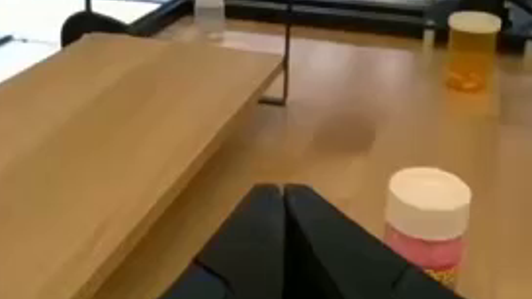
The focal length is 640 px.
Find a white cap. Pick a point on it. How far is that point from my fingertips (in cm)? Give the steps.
Where the fingertips would meet: pixel (283, 218), depth ≈ 11.0 cm
White cap: pixel (429, 196), depth ≈ 29.9 cm
Forward = object depth - fingertip depth = 29.9 - 11.0 = 18.9 cm
Right of the fingertips ≈ 8.7 cm
Down from the fingertips ≈ 2.3 cm
Total distance = sqrt(forward^2 + right^2 + down^2) = sqrt(18.9^2 + 8.7^2 + 2.3^2) = 20.9 cm
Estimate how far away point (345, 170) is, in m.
0.465
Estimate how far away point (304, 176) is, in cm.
45.8
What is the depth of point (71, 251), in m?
0.312
